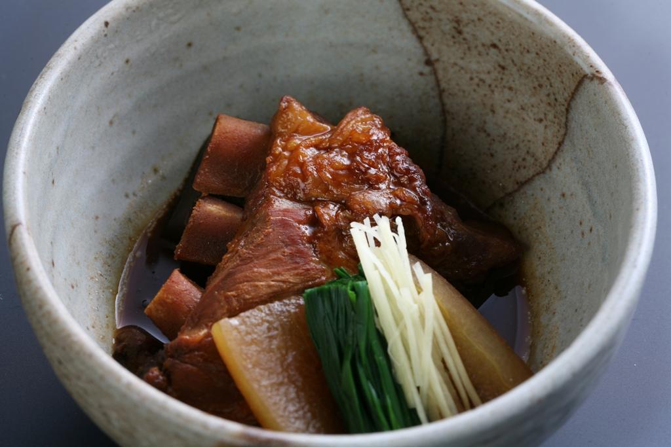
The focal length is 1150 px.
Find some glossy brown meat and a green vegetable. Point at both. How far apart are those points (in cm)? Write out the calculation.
Glossy brown meat: at (318, 235), depth ≈ 25.6 cm
Green vegetable: at (356, 357), depth ≈ 23.5 cm
Difference in the image plane ≈ 2.6 cm
Depth difference = 25.6 - 23.5 = 2.1 cm
Distance = √(difference in the image plane² + depth difference²) = √(2.6² + 2.1²) = 3.3 cm
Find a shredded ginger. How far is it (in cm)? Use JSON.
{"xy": [411, 323], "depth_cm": 23.4}
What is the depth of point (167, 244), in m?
0.292
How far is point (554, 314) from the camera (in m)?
0.265
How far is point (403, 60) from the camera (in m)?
0.299
